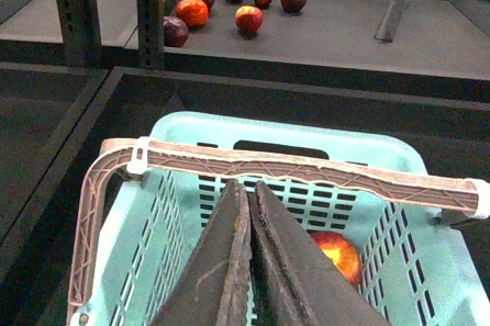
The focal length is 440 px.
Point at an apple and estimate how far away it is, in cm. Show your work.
Pixel: (247, 17)
Edges: (235, 20), (263, 20)
Size in the image = 263 - 235 = 28 px
Real size ≈ 7.4 cm
Depth = focal length · real size / size in the image = 440 · 7.4 / 28 = 116.3 cm
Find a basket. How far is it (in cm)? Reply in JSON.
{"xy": [421, 281], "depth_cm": 37.6}
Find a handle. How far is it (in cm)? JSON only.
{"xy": [463, 195], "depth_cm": 25.6}
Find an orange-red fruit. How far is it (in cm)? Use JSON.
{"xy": [333, 243], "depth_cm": 49.1}
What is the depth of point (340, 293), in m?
0.065
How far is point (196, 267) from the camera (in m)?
0.071
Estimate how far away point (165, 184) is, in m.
0.474
